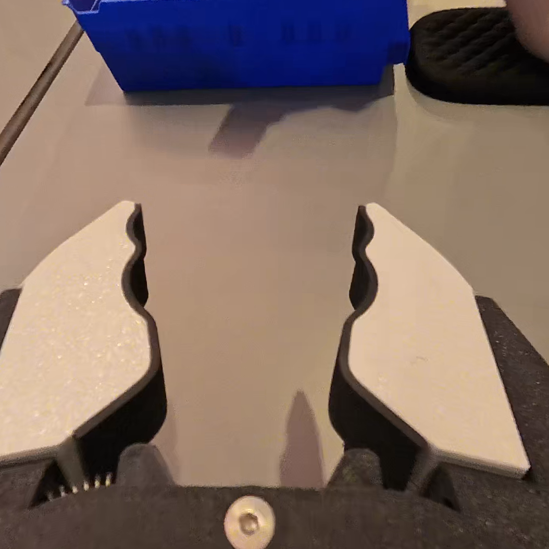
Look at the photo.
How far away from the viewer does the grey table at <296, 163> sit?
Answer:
Around 35.8 cm.
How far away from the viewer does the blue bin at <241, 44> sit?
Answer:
Around 35.1 cm.
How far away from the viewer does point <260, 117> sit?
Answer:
Around 38.6 cm.
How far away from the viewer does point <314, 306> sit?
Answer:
Around 30.0 cm.
